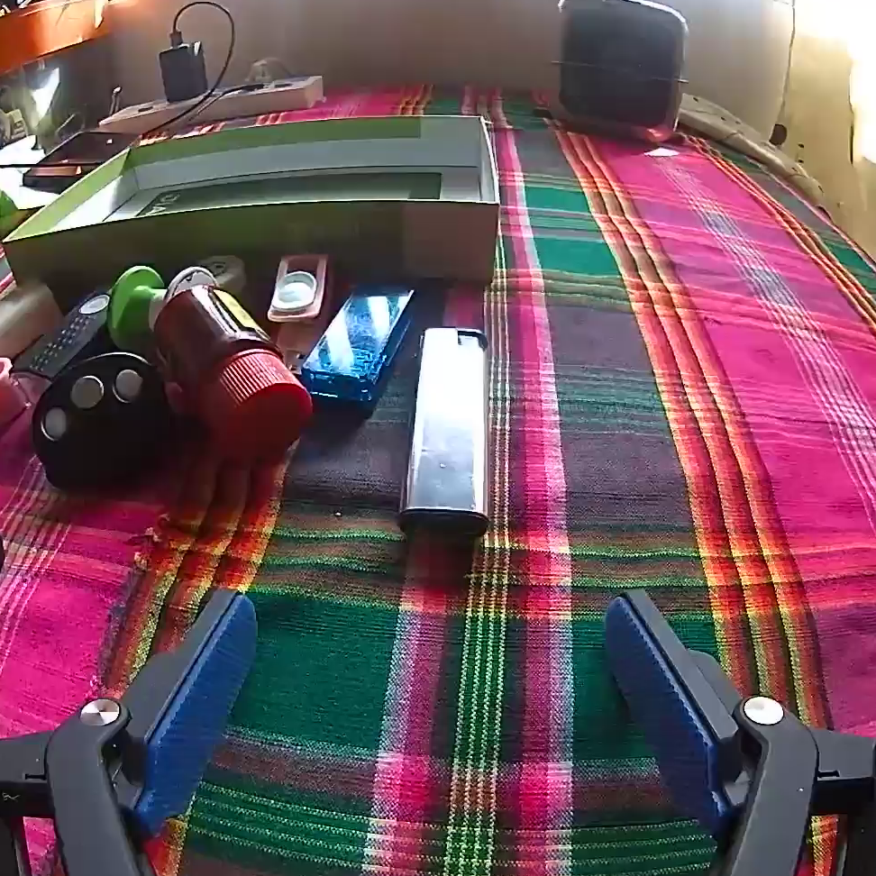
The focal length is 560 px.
Question: Tell me whether the silver lighter seen at column 446, row 482 needs to go down or up in the image to reach the green box seen at column 196, row 186.
Answer: up

Question: left or right: which way does the silver lighter seen at column 446, row 482 go to reach the green box seen at column 196, row 186?
Answer: left

Question: Is the silver lighter seen at column 446, row 482 narrow enough for the jaws at an opening of 3 centimetres? Answer yes or no.
Answer: yes

Question: If the robot picked up the silver lighter seen at column 446, row 482 and carried it to the green box seen at column 196, row 186, would that object end up farther from the camera or closer to it than where it started?
Answer: farther

